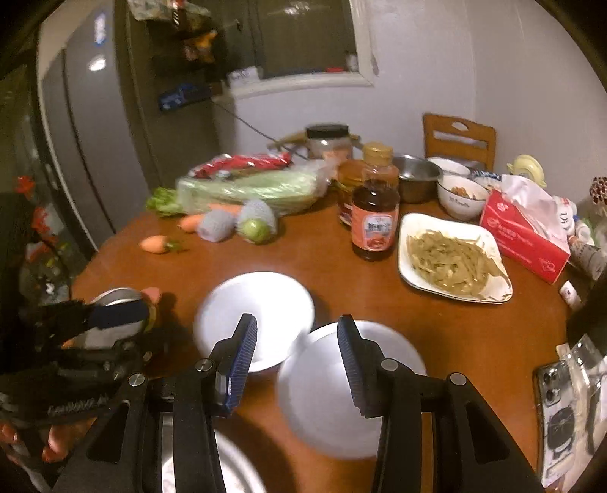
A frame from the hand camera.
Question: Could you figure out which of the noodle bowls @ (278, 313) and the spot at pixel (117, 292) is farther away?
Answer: the spot at pixel (117, 292)

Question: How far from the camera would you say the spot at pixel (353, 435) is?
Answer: 4.7 in

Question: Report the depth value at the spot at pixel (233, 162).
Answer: 17.2 in

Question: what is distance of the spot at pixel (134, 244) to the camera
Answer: 16.8 in

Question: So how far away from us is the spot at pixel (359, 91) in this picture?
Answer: 38.4 in

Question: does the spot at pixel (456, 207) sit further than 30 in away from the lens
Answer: no

